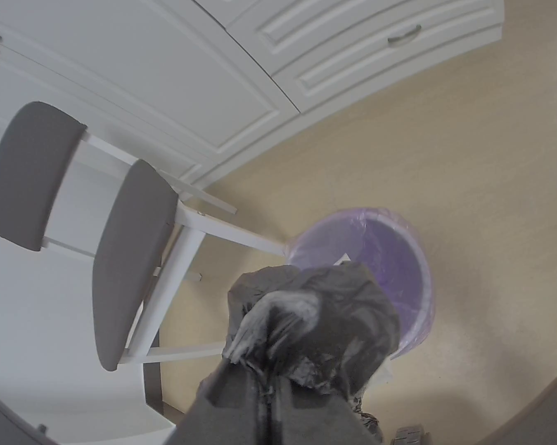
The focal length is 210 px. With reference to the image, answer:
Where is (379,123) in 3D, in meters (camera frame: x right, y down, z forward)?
(0.314, -0.301, 0.592)

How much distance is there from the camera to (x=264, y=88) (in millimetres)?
573

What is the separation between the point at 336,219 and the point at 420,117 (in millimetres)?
475

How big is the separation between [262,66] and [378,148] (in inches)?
15.82

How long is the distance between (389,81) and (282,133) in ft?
1.379

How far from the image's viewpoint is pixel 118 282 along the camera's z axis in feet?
1.023

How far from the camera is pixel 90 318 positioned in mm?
708

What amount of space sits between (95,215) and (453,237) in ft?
4.549

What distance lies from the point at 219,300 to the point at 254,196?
1.372ft

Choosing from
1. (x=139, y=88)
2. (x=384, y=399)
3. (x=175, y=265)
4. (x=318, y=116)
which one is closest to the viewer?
(x=175, y=265)

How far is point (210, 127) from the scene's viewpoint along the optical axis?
68.1cm

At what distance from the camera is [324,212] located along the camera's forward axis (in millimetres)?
629

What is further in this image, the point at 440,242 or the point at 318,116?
the point at 318,116

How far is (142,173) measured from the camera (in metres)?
0.394

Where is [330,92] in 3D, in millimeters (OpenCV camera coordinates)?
(172, -415, 612)

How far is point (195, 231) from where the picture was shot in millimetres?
338

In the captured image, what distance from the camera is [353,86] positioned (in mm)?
602

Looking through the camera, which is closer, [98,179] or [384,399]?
[384,399]

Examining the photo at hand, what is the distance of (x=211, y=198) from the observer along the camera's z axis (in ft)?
2.451

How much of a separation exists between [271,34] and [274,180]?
1.556ft

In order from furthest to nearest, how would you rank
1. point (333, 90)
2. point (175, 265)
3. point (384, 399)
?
point (333, 90) → point (384, 399) → point (175, 265)

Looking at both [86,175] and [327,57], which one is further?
[86,175]

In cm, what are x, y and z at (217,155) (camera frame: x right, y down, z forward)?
(-24.4, -27.2, 82.1)
